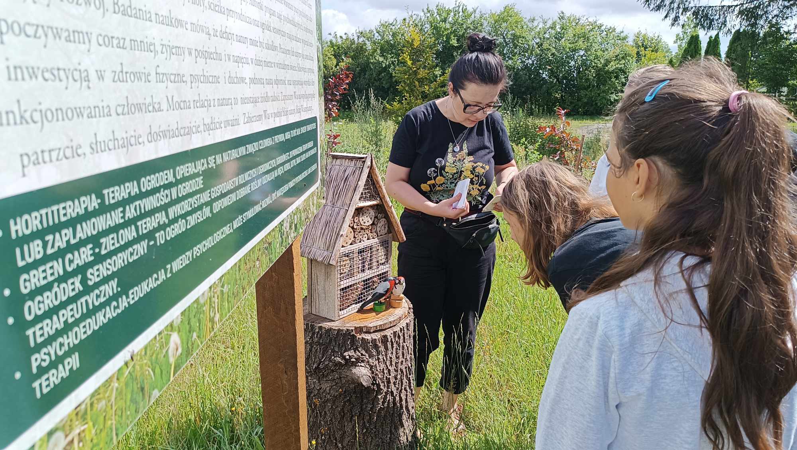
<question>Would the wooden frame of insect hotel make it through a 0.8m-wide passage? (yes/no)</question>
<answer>Yes</answer>
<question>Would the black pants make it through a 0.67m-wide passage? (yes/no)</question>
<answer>Yes</answer>
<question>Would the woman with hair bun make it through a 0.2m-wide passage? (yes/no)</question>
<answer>No</answer>
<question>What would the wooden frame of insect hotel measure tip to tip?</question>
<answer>0.6m</answer>
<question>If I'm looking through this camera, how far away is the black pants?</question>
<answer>2.8m</answer>
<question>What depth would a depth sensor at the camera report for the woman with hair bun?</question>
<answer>2.6m</answer>
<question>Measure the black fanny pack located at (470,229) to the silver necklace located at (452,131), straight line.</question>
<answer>0.4m</answer>
